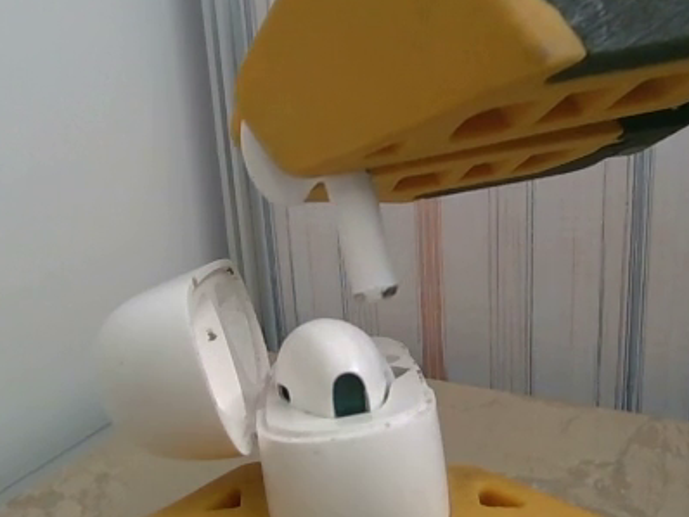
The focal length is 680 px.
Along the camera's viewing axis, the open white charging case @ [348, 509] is sixty-six millimetres out.
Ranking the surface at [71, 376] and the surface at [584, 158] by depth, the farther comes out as the surface at [71, 376].
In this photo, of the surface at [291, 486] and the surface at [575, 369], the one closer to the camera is the surface at [291, 486].
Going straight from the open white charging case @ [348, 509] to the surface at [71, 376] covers seven hundred fifty-nine millimetres.
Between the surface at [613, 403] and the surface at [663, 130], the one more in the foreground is the surface at [663, 130].
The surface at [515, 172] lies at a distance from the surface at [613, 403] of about six hundred eighty-four millimetres.
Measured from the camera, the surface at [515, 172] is one hundred twenty-two millimetres away.
